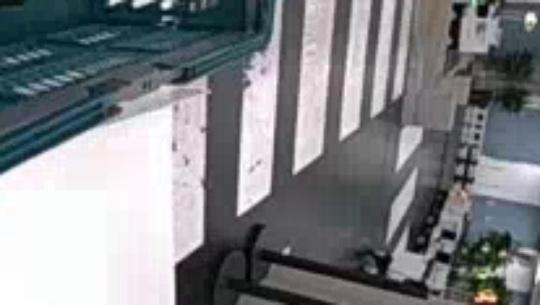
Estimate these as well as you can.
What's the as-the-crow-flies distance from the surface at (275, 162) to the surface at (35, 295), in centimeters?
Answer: 261.1 centimeters
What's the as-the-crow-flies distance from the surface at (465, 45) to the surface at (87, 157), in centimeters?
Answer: 888.3 centimeters
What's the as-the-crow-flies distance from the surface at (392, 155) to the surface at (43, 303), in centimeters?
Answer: 621.4 centimeters
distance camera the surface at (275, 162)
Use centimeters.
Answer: 305.5 centimeters
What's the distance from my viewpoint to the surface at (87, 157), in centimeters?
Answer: 48.7 centimeters
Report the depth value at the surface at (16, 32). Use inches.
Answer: 15.2 inches
